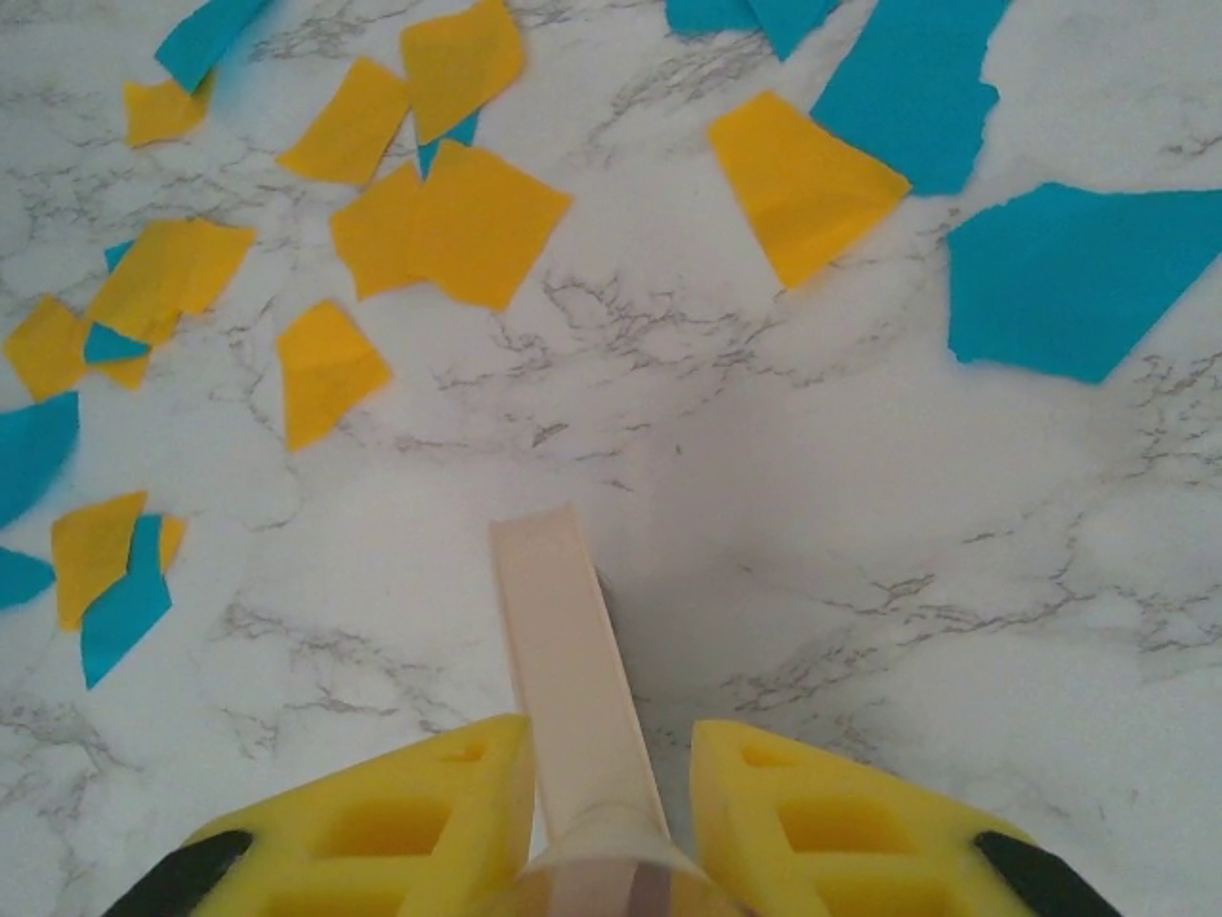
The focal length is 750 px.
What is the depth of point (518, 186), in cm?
30.2
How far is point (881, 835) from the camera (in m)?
0.070
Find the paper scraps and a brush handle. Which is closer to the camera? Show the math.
Paper scraps: pixel (478, 220), depth ~ 30.4 cm
Brush handle: pixel (564, 650), depth ~ 15.5 cm
Depths: 15.5 < 30.4
Closer: brush handle
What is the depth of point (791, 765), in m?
0.077
